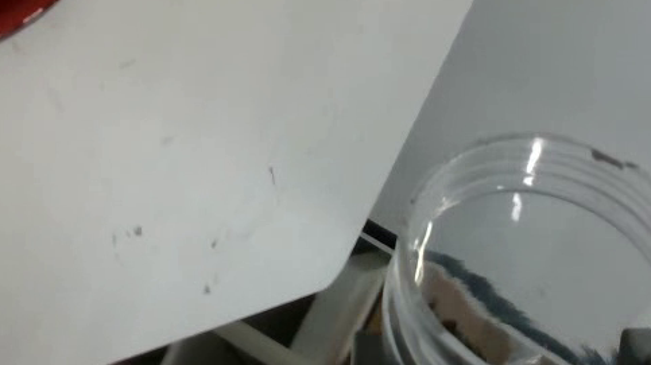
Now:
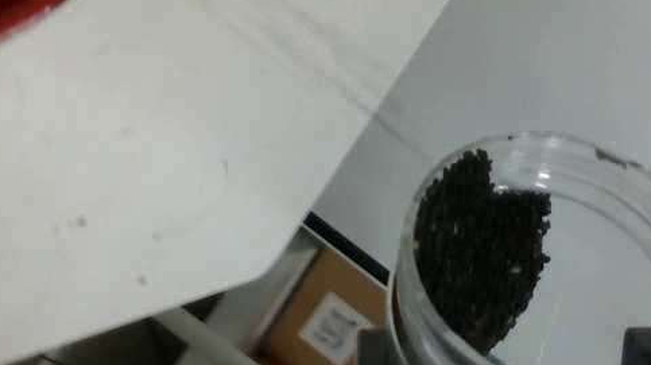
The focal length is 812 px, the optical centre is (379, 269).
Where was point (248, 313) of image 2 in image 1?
[329, 334]
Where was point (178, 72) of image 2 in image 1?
[209, 79]
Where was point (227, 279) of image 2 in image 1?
[294, 291]
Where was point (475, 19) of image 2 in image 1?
[517, 17]
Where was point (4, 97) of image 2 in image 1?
[44, 109]
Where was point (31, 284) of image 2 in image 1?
[98, 294]
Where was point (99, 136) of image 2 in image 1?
[141, 146]
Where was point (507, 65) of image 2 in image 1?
[555, 57]
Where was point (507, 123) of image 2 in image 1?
[562, 115]
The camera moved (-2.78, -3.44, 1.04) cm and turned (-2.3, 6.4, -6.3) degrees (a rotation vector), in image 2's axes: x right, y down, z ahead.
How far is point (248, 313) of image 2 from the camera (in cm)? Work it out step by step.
Same point in image 1: (329, 334)
Lens distortion: small
Corrected for the turn = (329, 334) rotated by (2.3, -6.4, 6.3) degrees = (232, 291)
Parallax in y = 291 - 313 = -22 px
Pixels from centre = 291 - 269 = 22 px
Depth = (focal length · move down - pixels from centre · move ahead) / parallax = (812 · (-3.44) - 22 · 1.04) / (-22) = (-2793.28 - 22.88) / (-22) = -2816.16 / (-22) = 128.0 cm
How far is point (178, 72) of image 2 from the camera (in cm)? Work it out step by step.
Same point in image 1: (209, 79)
Lens distortion: small
Corrected for the turn = (209, 79) rotated by (2.3, -6.4, 6.3) degrees = (134, 15)
Parallax in y = 15 - 72 = -57 px
Pixels from centre = 15 - 269 = -254 px
Depth = (focal length · move down - pixels from centre · move ahead) / parallax = (812 · (-3.44) - (-254) · 1.04) / (-57) = (-2793.28 - (-264.16)) / (-57) = -2529.12 / (-57) = 44.4 cm
